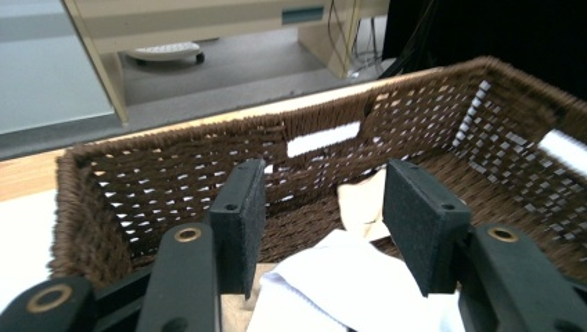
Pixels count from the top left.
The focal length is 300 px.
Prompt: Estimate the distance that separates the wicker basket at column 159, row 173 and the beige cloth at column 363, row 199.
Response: 19.1 centimeters.

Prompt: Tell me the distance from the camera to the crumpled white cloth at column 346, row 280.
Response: 23.4 centimeters.

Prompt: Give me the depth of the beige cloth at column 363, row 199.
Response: 30.5 centimeters.

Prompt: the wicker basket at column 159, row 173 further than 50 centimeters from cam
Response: No.

